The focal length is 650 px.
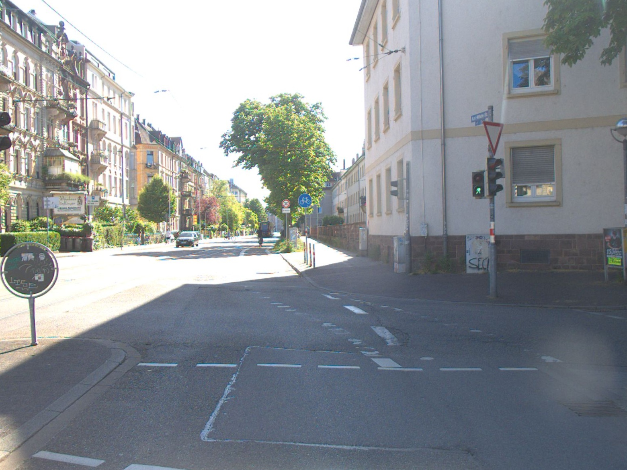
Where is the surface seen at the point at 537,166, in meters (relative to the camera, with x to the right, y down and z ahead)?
(6.30, -1.85, 18.39)

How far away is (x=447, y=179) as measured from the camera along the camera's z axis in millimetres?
19467

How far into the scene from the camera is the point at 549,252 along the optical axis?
731 inches

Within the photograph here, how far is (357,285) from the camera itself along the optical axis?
18.5 meters

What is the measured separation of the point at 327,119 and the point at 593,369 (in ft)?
177

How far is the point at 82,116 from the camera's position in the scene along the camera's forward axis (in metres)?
70.2

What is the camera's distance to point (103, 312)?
12200 mm

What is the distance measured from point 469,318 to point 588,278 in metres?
6.79

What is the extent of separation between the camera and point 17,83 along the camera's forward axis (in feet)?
174

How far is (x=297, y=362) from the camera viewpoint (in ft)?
25.0

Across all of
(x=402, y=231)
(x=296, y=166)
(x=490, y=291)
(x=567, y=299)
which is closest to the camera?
(x=567, y=299)

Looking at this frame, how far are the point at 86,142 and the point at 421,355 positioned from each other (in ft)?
226

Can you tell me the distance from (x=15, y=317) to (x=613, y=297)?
39.0 feet

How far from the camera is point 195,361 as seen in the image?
7633 mm

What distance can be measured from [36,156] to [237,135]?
17.9 metres

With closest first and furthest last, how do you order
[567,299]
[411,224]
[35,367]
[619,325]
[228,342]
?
[35,367] < [228,342] < [619,325] < [567,299] < [411,224]

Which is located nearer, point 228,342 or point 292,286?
point 228,342

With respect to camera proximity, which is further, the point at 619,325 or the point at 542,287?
the point at 542,287

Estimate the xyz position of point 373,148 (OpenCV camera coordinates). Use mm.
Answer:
(2650, -3673, 28900)

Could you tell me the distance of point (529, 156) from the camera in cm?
1888

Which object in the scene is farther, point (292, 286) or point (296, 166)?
point (296, 166)

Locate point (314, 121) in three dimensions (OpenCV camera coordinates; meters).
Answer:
(0.11, -9.86, 58.98)

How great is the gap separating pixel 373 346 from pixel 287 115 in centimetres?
4159
